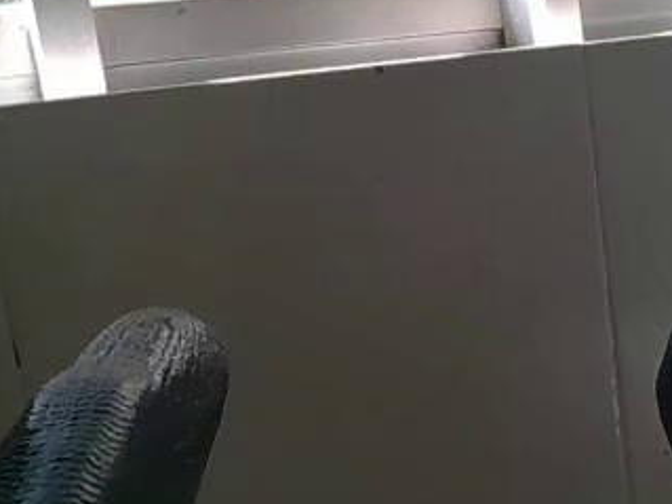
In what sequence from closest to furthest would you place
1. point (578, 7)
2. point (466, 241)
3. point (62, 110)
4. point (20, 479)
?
point (20, 479), point (62, 110), point (466, 241), point (578, 7)

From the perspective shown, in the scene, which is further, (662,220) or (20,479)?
(662,220)

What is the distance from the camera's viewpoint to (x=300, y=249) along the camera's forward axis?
0.916 ft

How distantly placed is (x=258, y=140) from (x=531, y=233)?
0.109 m

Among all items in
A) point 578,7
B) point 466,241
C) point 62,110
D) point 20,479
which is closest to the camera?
point 20,479

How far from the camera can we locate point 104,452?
6.9cm

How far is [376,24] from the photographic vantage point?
36.8cm

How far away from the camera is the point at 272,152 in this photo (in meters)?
0.273

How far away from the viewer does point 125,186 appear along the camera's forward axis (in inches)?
10.11

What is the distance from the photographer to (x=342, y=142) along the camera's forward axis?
0.282 metres

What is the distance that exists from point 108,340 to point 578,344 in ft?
0.863

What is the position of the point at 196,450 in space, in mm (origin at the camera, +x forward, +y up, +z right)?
(90, -21, -14)

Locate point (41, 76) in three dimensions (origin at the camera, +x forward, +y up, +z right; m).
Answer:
(0.300, 0.060, -0.101)

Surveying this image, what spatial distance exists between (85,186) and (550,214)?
0.538 feet

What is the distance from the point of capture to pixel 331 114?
27.9 cm

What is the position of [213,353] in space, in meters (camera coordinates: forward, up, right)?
(0.098, -0.011, -0.014)

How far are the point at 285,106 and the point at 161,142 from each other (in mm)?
41

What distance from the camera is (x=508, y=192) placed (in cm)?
30.7

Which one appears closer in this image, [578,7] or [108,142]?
[108,142]

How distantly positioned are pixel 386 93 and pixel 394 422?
113 millimetres

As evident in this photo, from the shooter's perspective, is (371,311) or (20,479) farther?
(371,311)

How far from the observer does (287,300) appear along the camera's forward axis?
0.279 metres

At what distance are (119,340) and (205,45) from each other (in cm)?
26.8
